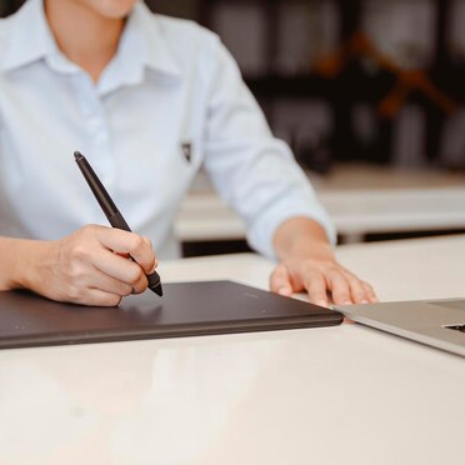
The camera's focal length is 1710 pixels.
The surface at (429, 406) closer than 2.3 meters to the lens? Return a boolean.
True

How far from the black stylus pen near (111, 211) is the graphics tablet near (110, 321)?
0.12 meters

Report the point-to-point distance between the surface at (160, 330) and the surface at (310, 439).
0.30 meters

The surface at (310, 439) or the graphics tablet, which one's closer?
The surface at (310, 439)

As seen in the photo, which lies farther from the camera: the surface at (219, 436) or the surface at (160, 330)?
The surface at (160, 330)

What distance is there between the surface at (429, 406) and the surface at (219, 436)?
0.17 meters

